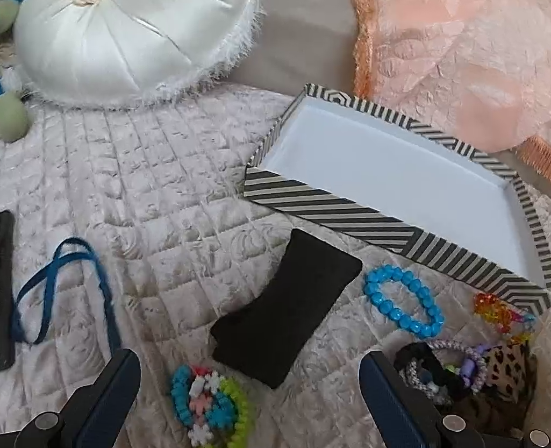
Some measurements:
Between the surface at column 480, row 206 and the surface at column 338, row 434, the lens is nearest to the surface at column 338, row 434.
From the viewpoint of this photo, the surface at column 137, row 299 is 199 millimetres away.
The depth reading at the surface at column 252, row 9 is 377 millimetres.
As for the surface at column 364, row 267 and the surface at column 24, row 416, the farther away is the surface at column 364, row 267.
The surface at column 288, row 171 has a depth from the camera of 327 millimetres.
